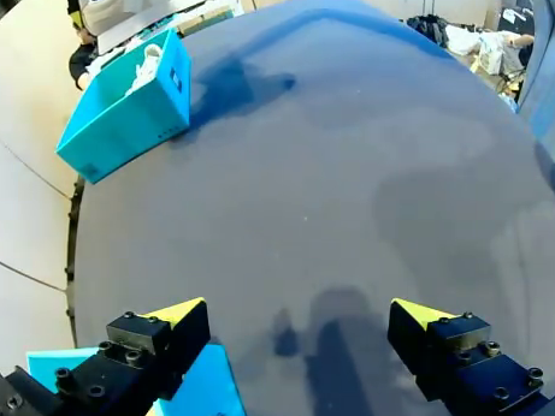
From where this photo was taken, how far away is the spot at (473, 330)? In mm, please. roughly 57 mm
Quick one: depth of the spot at (408, 40)? In mm, please. roughly 489 mm
Is the spot at (312, 27) set back farther from the camera than the spot at (153, 67)? yep
The spot at (417, 397) is how far from the camera? In mm, please. roughly 195 mm
Please report the distance between the lens and the spot at (290, 192). In mm, please. roughly 357 mm
